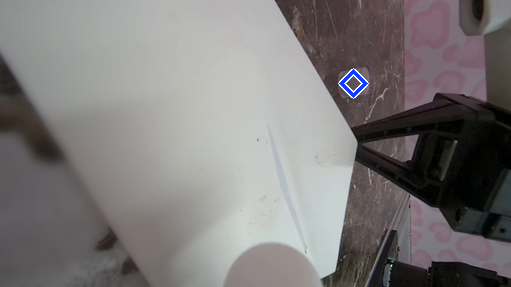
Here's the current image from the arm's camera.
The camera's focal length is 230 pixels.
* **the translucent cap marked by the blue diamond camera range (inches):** 9
